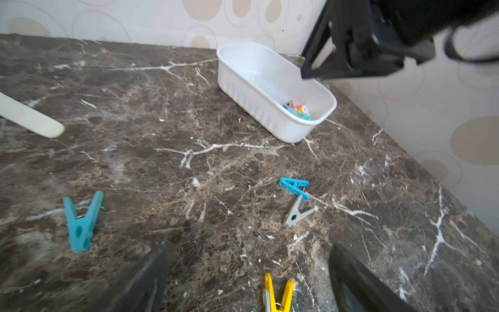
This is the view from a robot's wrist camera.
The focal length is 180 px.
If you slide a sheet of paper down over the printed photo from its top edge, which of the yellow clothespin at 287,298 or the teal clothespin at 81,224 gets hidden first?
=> The teal clothespin.
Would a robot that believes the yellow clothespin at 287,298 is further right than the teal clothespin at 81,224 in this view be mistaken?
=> No.
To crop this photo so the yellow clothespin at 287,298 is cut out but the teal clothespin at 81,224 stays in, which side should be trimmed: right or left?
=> Right.
